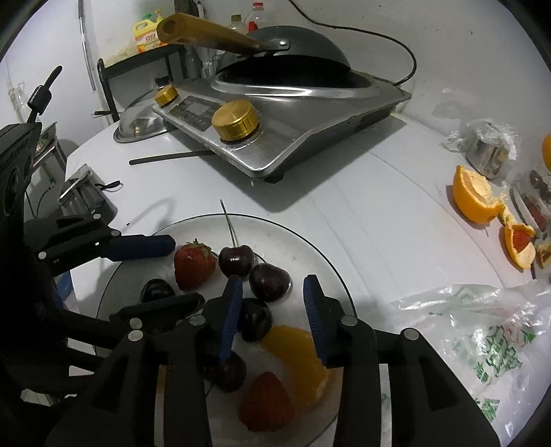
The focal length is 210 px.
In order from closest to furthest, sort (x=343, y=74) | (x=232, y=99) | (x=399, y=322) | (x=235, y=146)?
(x=399, y=322), (x=235, y=146), (x=232, y=99), (x=343, y=74)

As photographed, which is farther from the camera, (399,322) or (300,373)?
(399,322)

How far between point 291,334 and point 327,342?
0.055 m

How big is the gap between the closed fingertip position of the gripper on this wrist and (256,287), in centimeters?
1.4

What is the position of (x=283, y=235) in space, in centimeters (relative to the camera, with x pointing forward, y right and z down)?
(15.5, 0.8, 0.8)

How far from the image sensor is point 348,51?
390 mm

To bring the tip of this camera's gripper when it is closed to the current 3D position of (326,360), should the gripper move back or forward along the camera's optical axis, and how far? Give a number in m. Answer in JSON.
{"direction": "back", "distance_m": 0.065}

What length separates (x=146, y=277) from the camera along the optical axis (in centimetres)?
14.9

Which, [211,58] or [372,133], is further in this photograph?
[211,58]

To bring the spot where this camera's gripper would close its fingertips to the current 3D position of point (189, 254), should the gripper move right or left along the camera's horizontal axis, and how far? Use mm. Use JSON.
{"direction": "left", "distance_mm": 60}

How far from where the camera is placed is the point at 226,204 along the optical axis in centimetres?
22.1

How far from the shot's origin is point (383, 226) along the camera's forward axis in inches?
7.71

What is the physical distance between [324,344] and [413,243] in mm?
169

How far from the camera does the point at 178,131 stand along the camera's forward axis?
0.351m

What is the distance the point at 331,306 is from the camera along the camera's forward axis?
0.093 metres

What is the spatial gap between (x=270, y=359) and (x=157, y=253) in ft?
0.364

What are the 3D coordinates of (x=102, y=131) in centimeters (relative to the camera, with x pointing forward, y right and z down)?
(45.9, -53.7, -29.4)

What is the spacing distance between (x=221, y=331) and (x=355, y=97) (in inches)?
11.01

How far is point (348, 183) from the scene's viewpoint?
23.6cm

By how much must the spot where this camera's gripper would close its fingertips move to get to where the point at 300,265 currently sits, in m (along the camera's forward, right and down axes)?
(0.019, 0.018, -0.008)

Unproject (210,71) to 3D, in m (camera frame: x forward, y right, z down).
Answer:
(0.728, -0.273, -0.676)

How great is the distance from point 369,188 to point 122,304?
0.277 meters

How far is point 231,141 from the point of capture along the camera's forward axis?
6.96 inches

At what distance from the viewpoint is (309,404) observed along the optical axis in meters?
0.088

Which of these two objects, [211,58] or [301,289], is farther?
[211,58]

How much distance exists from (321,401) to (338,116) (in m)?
0.232

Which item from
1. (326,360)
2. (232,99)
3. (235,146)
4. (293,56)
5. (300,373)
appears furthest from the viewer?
(293,56)
